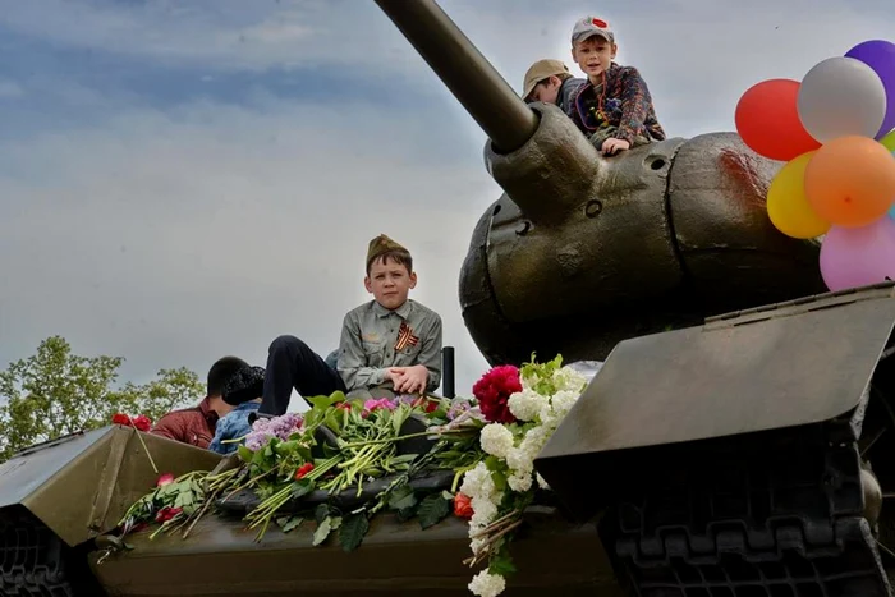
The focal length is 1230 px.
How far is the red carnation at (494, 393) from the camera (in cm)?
399.4
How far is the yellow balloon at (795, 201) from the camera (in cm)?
463.3
